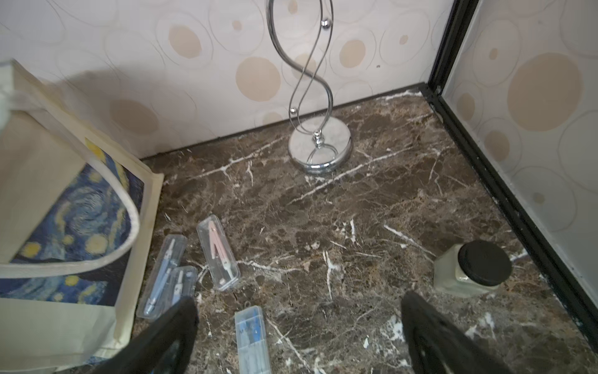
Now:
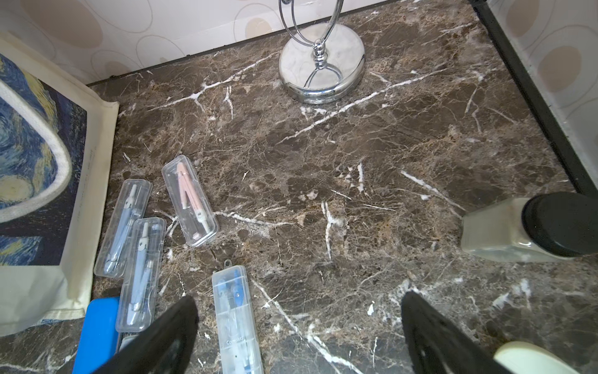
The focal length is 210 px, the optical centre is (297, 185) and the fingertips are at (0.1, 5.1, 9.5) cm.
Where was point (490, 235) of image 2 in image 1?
[447, 274]
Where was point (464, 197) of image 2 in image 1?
[434, 245]
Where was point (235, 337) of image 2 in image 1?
[253, 369]
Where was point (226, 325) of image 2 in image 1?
[246, 359]
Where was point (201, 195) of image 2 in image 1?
[227, 247]
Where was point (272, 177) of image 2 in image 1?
[284, 231]
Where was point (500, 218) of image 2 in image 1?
[450, 260]
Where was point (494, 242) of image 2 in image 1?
[449, 279]
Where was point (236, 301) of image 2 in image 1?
[254, 337]
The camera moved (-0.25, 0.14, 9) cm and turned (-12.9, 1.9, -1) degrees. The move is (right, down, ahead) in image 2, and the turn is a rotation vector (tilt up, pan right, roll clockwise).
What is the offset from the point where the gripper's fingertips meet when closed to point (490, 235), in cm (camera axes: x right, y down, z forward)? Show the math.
In image 1: (447, 274)
Lens distortion: small
With the camera's turn undone = (447, 274) rotated by (12.9, -1.9, 1) degrees = (426, 223)
Disparity in x = 426 − 490 = -64 px
Pixels from centre = 426 − 297 = 129 px
Depth = (focal length × move right − pixels from centre × move ahead) ÷ disparity = (210 × (-0.25) − 129 × 9) ÷ (-64) = (-52.5 − 1161) ÷ (-64) = -1213.5 ÷ (-64) = 19.0 cm
Right of the camera ≈ 17.6 cm
Down from the camera ≈ 4.2 cm
Offset = (right, down, depth) − fingertips = (17.6, 4.2, 19.0) − (0.1, 5.1, 9.5) = (17.5, -0.9, 9.5) cm
Between the fingers? no
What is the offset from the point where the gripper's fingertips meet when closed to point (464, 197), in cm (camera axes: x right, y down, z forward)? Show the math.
In image 1: (434, 245)
Lens distortion: small
With the camera's turn undone = (434, 245) rotated by (12.9, -1.9, 1) degrees = (419, 198)
Disparity in x = 419 − 464 = -45 px
Pixels from centre = 419 − 297 = 122 px
Depth = (focal length × move right − pixels from centre × move ahead) ÷ disparity = (210 × (-0.25) − 122 × 9) ÷ (-45) = (-52.5 − 1098) ÷ (-45) = -1150.5 ÷ (-45) = 25.6 cm
Right of the camera ≈ 20.4 cm
Down from the camera ≈ 1.3 cm
Offset = (right, down, depth) − fingertips = (20.4, 1.3, 25.6) − (0.1, 5.1, 9.5) = (20.3, -3.8, 16.1) cm
Between the fingers? no
